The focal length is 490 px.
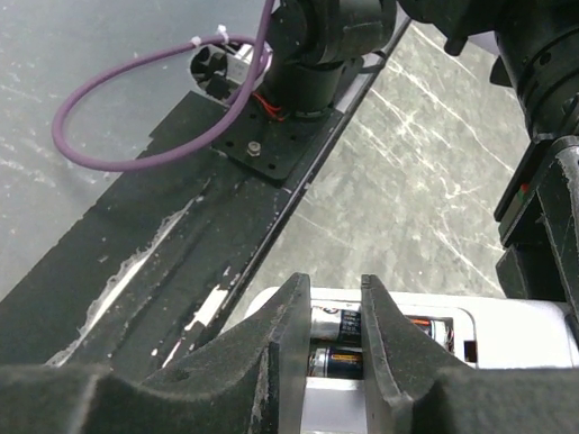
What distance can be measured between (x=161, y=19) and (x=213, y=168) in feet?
0.604

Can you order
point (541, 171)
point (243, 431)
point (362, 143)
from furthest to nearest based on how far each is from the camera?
point (362, 143) → point (541, 171) → point (243, 431)

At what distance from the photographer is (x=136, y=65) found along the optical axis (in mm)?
454

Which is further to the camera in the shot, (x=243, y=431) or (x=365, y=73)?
(x=365, y=73)

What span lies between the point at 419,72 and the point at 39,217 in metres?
0.404

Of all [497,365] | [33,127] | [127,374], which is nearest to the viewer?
[497,365]

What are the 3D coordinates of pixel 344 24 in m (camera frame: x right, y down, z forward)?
(0.040, -0.137, 0.346)

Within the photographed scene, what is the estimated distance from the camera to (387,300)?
117mm

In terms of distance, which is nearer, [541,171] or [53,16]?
[541,171]

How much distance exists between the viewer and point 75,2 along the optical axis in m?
0.486

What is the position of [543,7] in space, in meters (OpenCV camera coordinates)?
(0.115, -0.095, 0.209)

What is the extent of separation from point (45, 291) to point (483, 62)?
526 mm

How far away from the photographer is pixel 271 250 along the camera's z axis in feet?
1.267

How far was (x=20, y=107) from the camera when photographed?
410 mm

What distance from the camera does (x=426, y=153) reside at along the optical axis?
1.562 feet

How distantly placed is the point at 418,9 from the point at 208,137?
0.544ft

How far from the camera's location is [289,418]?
9.4 cm

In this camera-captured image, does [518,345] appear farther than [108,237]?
No

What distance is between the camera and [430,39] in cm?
58.2

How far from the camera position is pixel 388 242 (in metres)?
0.411

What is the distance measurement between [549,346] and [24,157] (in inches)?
14.85

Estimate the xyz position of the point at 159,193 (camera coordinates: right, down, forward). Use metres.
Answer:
(-0.097, -0.017, 0.387)

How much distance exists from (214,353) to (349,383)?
0.203 feet
